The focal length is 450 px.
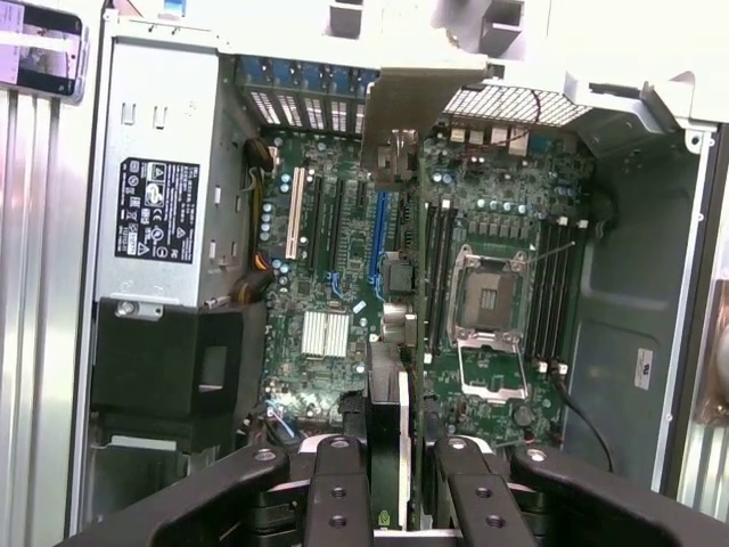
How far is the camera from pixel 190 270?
0.290 meters

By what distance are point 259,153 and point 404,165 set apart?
10.12 inches

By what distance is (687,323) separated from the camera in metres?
0.303

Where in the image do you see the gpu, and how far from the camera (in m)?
(387, 439), 0.118 m

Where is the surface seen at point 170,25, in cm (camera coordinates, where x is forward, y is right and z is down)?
(28.1, -12.2, -16.0)

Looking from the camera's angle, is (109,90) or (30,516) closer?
(109,90)

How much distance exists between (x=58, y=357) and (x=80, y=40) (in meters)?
0.314

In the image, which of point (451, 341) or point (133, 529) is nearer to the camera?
point (133, 529)

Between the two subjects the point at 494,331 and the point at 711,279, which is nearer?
the point at 711,279

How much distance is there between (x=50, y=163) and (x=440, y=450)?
0.500 m

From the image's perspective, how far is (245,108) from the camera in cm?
36.1

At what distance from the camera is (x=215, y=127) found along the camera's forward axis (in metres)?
0.293

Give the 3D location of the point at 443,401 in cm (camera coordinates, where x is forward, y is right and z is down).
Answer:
(44.9, 8.0, 12.3)

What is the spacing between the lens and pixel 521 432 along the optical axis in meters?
0.455

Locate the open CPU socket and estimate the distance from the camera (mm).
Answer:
[490, 296], 444 mm

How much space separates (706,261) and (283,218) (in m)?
0.339

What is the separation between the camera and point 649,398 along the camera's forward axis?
13.00 inches

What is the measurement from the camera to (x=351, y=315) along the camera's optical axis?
440 millimetres

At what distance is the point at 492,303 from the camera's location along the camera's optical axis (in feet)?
1.457
